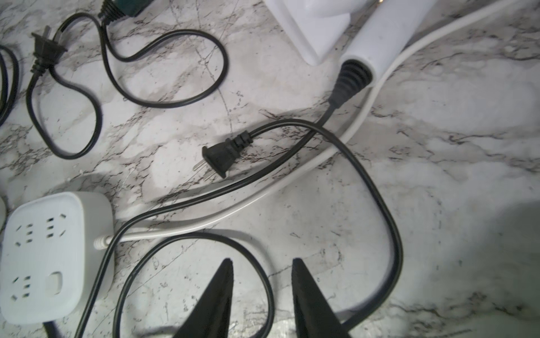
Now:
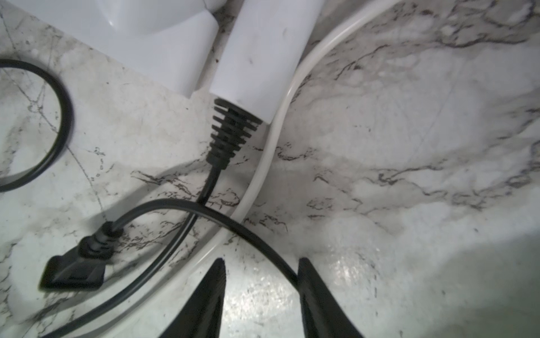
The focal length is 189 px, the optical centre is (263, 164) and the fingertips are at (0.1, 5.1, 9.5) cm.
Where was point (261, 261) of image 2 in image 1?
[346, 185]
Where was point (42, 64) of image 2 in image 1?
[216, 38]
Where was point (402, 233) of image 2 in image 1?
[466, 181]
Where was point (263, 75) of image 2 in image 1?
[386, 47]
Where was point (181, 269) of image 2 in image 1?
[281, 180]
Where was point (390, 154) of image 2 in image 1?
[460, 123]
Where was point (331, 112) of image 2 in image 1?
[415, 89]
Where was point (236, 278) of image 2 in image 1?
[324, 195]
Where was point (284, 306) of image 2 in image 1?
[361, 223]
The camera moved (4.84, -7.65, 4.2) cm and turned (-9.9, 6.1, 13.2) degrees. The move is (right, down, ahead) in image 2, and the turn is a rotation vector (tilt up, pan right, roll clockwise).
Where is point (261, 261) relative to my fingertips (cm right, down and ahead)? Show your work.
Same point in image 1: (346, 185)
Lens distortion: small
Without the rotation = (346, 185) rotated by (9.9, -6.1, -13.2) degrees = (322, 136)
Disparity in y = 136 − 261 = -125 px
Pixels from centre = 136 − 164 = -28 px
Depth = (focal length × move down − pixels from centre × move ahead) ÷ disparity = (189 × (-7.65) − (-28) × 4.2) ÷ (-125) = (-1445.85 − (-117.6)) ÷ (-125) = -1328.25 ÷ (-125) = 10.6 cm
Right of the camera ≈ -0.1 cm
Down from the camera ≈ 5.1 cm
From the fingertips = (right, down, depth) − fingertips = (-0.1, 5.1, 10.6) − (0.1, 5.1, 9.5) = (-0.2, 0.0, 1.1) cm
Between the fingers? maybe
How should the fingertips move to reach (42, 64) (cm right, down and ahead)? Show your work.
Same point in image 1: (216, 38)
Lens distortion: small
Without the rotation = (216, 38) rotated by (9.9, -6.1, -13.2) degrees = (148, -3)
Disparity in x = 148 − 42 = 106 px
Pixels from centre = 148 − 263 = -115 px
Depth = (focal length × move right − pixels from centre × move ahead) ÷ disparity = (189 × 4.84 − (-115) × 4.2) ÷ 106 = (914.76 − (-483)) ÷ 106 = 1397.76 ÷ 106 = 13.2 cm
Right of the camera ≈ -15.5 cm
Down from the camera ≈ -6.5 cm
From the fingertips = (right, down, depth) − fingertips = (-15.5, -6.5, 13.2) − (0.1, 5.1, 9.5) = (-15.6, -11.6, 3.7) cm
Between the fingers? no
